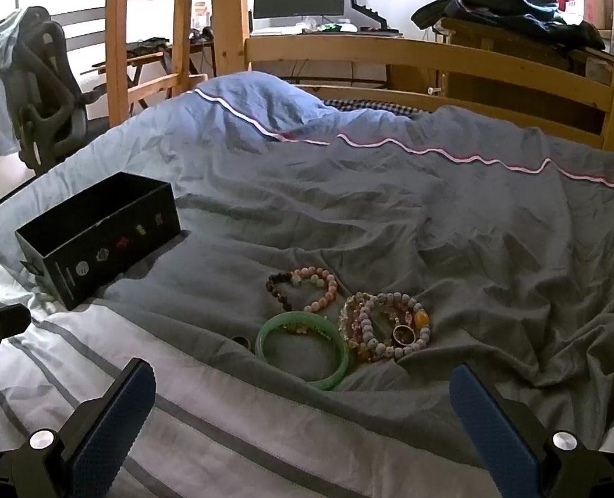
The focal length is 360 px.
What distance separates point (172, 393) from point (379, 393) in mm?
141

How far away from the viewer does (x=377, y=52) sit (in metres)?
0.779

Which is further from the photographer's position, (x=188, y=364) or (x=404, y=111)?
(x=404, y=111)

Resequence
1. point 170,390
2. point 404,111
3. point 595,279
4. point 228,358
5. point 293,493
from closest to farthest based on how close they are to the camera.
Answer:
point 293,493 → point 170,390 → point 228,358 → point 595,279 → point 404,111

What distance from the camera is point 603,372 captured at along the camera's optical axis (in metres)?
0.194

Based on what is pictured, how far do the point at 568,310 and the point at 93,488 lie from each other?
1.182 feet

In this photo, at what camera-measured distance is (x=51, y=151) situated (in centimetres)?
122.0

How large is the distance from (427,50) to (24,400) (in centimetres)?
95.0

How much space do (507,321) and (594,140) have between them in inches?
31.83

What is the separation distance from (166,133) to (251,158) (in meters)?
0.156

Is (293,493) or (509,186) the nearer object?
(293,493)

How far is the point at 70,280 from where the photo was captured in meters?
0.299

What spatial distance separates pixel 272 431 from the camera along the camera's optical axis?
0.671ft

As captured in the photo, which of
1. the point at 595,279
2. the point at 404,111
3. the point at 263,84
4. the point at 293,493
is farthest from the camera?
the point at 404,111

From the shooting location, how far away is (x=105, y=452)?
0.219ft

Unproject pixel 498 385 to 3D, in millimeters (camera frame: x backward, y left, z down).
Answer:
(-225, -142, 100)

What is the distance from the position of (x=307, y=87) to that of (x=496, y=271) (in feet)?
2.489

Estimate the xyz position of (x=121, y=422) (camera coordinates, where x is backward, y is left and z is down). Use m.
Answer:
(-0.078, 0.049, 0.045)

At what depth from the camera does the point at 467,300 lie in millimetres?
288

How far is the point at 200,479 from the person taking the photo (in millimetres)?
171

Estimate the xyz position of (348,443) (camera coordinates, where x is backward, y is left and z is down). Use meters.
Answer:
(-0.197, -0.026, 0.120)

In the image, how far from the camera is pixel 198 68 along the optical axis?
6.456 ft

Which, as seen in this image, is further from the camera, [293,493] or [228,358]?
[228,358]
